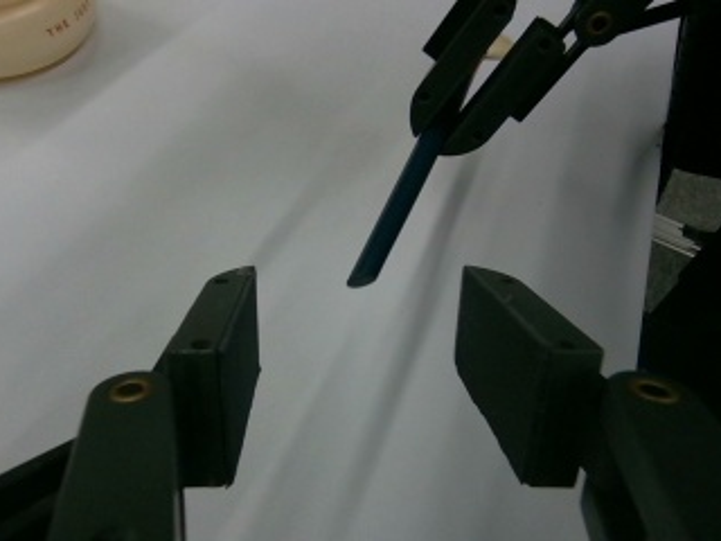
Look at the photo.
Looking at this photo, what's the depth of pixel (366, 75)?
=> 273mm
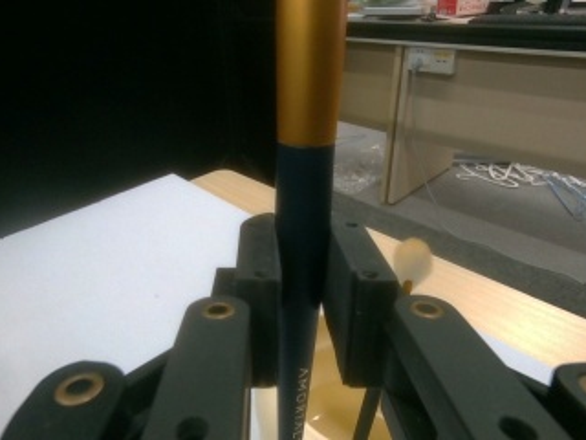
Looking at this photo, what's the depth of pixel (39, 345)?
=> 316mm
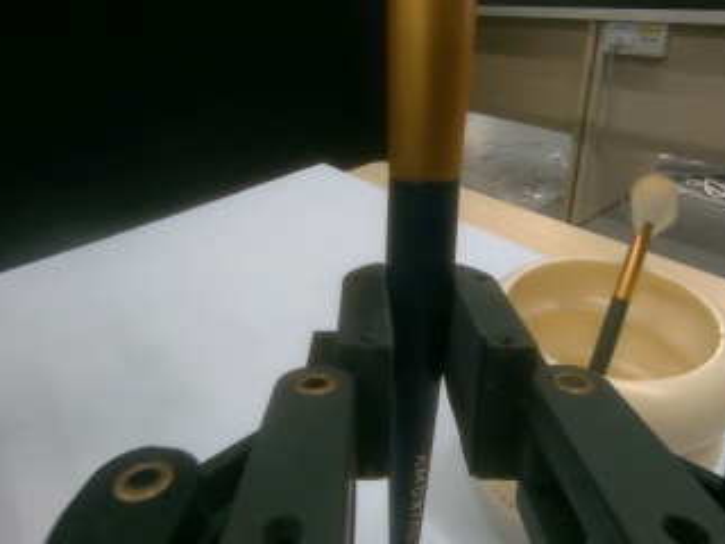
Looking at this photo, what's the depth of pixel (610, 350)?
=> 210mm
